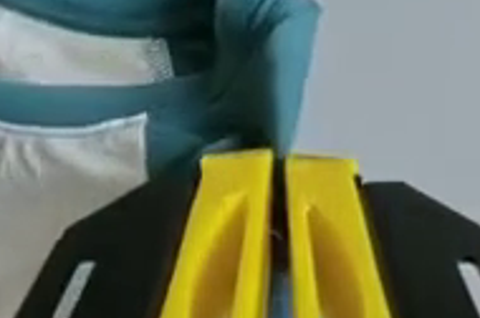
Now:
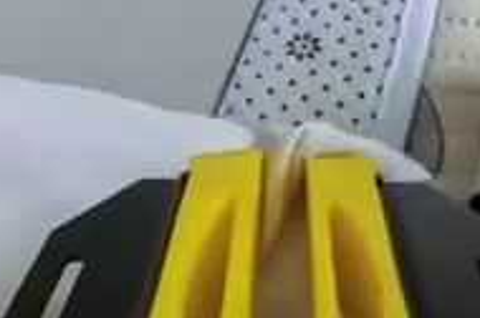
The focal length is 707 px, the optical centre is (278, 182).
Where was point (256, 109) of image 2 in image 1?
out of view
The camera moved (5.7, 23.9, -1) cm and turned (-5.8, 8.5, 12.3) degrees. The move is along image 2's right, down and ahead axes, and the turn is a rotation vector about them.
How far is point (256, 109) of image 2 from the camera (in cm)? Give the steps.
Match in image 1: out of view, so can't triangulate
Depth ≈ 22.7 cm
